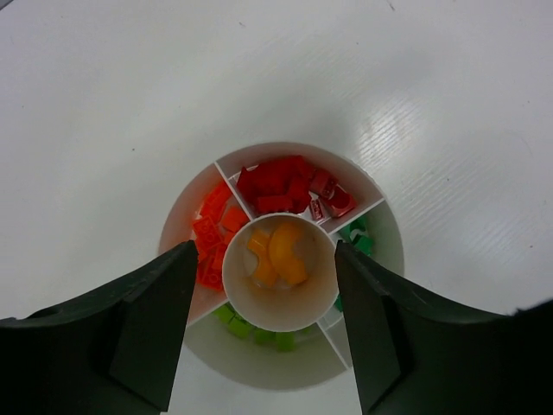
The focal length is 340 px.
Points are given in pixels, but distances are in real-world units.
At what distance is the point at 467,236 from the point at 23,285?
381 millimetres

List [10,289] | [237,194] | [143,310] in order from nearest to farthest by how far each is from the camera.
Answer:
[143,310]
[237,194]
[10,289]

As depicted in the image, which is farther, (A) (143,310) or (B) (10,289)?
(B) (10,289)

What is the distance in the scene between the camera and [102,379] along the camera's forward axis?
0.236 feet

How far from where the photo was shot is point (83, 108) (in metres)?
0.29

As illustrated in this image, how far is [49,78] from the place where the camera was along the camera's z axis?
0.29 m

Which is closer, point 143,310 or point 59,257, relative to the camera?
point 143,310

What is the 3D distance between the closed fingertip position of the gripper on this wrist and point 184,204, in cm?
8.4

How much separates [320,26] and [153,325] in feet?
0.93

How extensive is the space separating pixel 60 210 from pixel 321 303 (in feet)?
0.79

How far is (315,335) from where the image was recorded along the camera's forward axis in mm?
248

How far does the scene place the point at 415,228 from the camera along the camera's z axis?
0.950 feet

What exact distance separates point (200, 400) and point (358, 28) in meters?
0.35

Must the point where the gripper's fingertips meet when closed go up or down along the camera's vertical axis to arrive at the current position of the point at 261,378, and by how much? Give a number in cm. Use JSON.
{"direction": "down", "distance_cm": 8.5}

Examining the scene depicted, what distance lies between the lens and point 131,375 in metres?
0.09

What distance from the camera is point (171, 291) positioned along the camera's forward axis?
11.7cm

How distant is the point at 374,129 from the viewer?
0.955 ft

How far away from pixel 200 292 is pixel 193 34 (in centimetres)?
21.8

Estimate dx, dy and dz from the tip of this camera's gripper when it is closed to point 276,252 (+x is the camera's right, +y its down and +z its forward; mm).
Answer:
(5, 13, 89)

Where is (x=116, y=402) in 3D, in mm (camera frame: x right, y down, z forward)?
(-38, 46, 79)

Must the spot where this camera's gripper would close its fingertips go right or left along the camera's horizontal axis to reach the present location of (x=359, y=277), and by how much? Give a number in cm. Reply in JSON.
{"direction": "right", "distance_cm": 3.2}

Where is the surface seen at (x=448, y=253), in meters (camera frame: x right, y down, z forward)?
(0.145, 0.039, 0.289)

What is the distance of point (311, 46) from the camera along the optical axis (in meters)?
0.29

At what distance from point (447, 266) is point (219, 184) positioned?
8.03 inches

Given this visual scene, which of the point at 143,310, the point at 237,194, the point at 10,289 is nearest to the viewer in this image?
the point at 143,310

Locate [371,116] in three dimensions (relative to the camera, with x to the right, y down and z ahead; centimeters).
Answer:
(8.0, -7.9, 29.1)

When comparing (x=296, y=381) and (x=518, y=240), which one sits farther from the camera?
(x=518, y=240)
